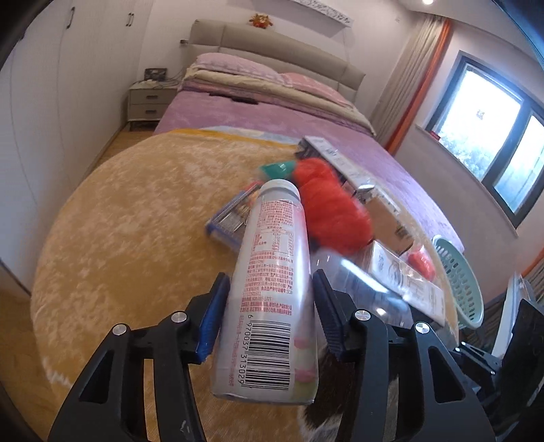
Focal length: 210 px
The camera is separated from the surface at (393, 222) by 24 centimeters.
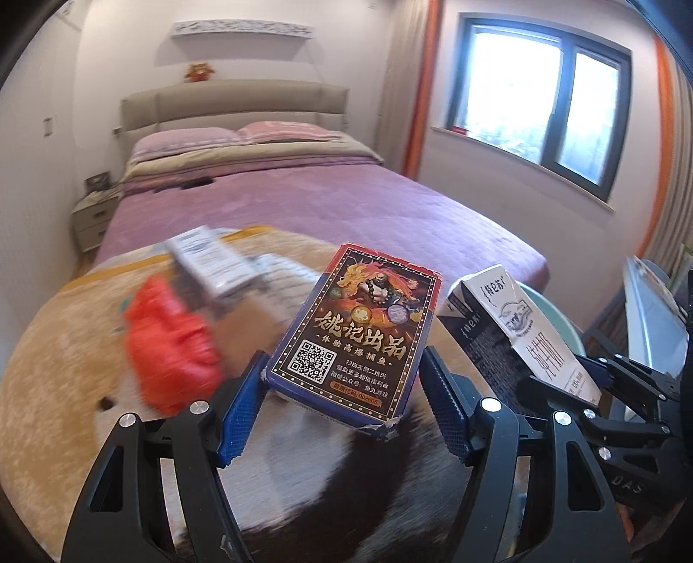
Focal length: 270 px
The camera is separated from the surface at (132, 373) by 17 centimeters.
